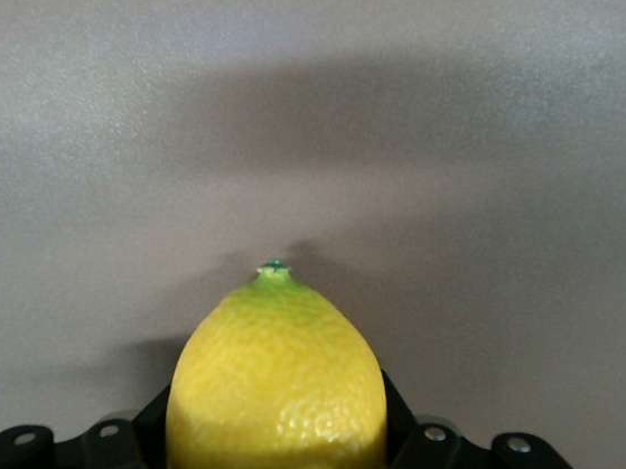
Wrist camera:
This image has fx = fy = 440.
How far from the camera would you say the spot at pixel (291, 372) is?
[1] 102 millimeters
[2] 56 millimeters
1
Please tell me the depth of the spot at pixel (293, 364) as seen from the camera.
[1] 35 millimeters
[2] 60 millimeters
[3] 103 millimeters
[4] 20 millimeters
3
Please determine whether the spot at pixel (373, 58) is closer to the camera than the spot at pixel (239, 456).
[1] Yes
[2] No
2
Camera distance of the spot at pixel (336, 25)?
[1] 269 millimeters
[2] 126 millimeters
2
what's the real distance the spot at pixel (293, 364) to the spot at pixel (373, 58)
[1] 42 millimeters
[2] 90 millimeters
2
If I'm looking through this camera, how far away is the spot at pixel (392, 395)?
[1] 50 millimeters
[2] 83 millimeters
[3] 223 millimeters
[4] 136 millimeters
4
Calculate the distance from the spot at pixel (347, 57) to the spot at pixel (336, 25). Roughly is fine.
10 millimeters
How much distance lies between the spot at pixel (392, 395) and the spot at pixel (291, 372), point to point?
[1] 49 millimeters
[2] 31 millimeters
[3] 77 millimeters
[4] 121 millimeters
1
